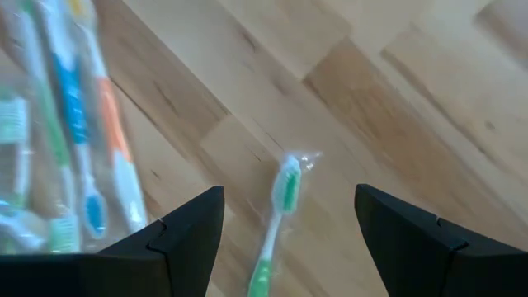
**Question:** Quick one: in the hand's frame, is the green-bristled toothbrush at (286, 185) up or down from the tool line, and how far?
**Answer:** down 21 millimetres

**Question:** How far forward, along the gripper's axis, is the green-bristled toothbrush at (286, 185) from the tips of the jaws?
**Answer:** 47 millimetres

